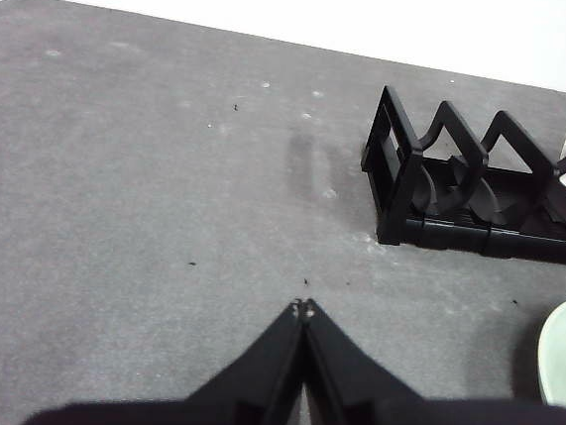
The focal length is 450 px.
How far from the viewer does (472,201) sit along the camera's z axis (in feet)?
1.172

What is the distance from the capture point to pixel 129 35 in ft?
1.944

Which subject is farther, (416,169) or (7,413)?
(416,169)

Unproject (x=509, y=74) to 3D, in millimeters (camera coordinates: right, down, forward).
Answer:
(360, -220, 712)

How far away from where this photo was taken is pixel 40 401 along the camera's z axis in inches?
7.96

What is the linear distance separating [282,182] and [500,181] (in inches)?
8.02

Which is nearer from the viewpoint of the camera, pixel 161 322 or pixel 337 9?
pixel 161 322

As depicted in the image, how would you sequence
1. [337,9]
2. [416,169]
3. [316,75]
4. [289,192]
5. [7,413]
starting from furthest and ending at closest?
1. [337,9]
2. [316,75]
3. [289,192]
4. [416,169]
5. [7,413]

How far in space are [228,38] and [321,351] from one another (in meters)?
0.632

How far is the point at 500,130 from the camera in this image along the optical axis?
14.95 inches

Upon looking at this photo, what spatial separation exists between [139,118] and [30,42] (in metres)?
0.207

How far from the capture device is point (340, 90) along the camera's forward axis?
56.5 cm

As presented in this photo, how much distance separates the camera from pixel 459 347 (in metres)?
0.260

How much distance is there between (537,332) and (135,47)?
1.714 feet

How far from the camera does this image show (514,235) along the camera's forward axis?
328 millimetres

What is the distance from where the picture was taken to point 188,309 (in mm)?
255

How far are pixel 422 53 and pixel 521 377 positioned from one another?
1.864 feet

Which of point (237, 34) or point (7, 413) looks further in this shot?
point (237, 34)

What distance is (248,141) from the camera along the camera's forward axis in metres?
0.421

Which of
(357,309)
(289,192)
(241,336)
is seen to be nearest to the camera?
(241,336)

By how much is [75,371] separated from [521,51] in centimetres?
73.9

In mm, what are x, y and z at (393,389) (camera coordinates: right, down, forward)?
(20, 32, 79)

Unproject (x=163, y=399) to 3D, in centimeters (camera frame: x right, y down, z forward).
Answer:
(-5.6, 8.7, 21.0)
